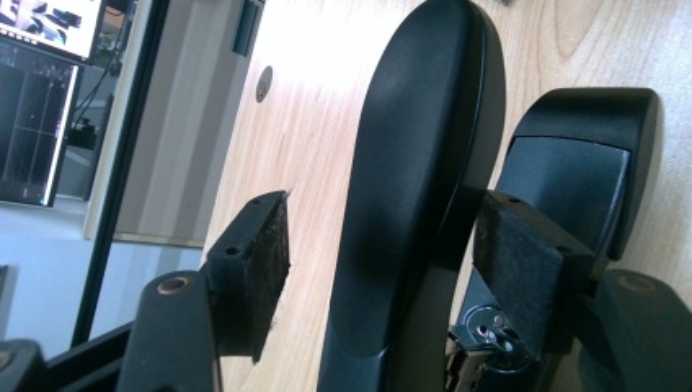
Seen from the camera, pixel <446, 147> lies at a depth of 7.8 cm.
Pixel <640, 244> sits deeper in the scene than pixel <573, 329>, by 5.7 cm.
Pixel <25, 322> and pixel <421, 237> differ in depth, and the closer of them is pixel <421, 237>.
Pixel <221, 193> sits 52.2 cm from the camera.
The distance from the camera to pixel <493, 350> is 13.2 cm.
